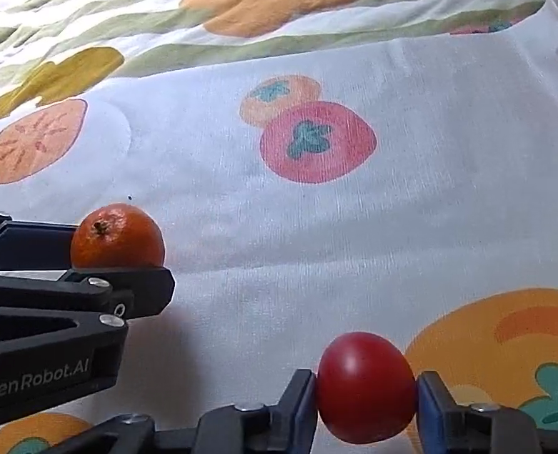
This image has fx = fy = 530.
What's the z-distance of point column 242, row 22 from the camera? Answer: 719 millimetres
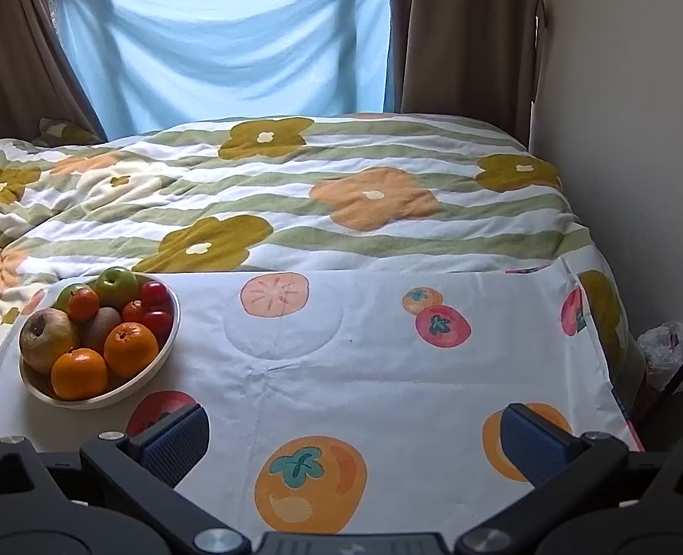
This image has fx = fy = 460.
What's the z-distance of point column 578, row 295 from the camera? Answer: 465 millimetres
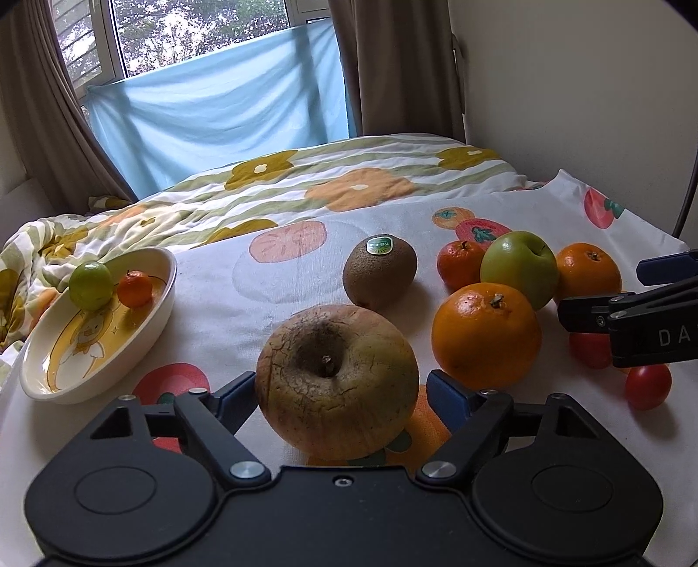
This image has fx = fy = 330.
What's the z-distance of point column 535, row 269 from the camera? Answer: 166 millimetres
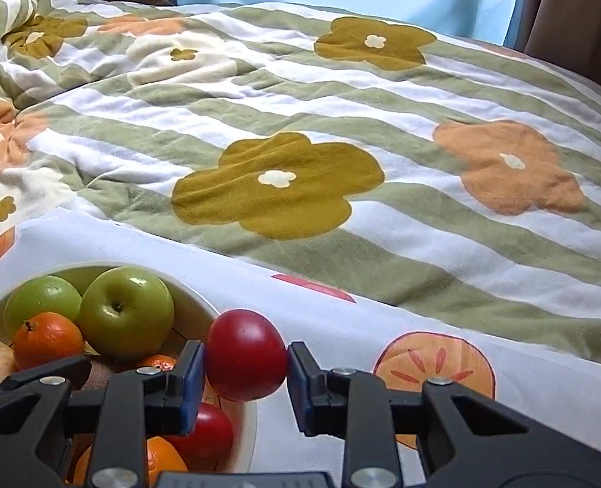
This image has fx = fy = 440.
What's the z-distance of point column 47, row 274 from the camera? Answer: 244 millimetres
